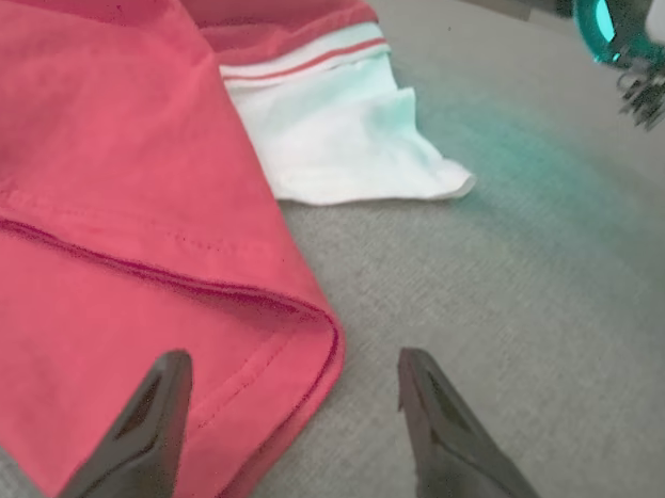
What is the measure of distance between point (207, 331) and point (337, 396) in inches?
1.49

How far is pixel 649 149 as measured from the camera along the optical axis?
0.964 ft

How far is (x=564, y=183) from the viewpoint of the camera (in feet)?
0.80

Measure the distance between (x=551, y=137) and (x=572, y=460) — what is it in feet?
0.60

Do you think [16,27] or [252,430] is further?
[16,27]

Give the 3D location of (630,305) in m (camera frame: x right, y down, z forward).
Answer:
(0.108, 0.021, 0.196)

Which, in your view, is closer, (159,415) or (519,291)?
(159,415)

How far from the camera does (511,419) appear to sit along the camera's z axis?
145mm

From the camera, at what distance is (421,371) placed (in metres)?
0.10

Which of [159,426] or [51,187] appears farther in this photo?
[51,187]

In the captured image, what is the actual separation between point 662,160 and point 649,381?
161 mm

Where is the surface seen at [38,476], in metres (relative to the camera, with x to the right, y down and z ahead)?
(-0.059, 0.045, 0.095)

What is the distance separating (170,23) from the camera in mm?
217

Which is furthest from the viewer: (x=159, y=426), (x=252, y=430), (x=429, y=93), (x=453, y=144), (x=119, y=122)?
(x=429, y=93)

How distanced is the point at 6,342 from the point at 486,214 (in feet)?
0.56

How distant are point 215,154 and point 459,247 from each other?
0.09m

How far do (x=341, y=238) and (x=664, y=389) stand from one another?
115 mm

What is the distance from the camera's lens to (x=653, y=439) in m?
0.15

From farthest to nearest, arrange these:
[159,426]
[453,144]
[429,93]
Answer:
[429,93], [453,144], [159,426]

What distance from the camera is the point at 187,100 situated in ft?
0.61

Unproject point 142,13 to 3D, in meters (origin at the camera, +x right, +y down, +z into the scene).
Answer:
(-0.076, -0.094, 0.218)

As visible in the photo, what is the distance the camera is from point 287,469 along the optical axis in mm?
114

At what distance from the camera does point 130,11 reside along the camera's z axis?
216 millimetres
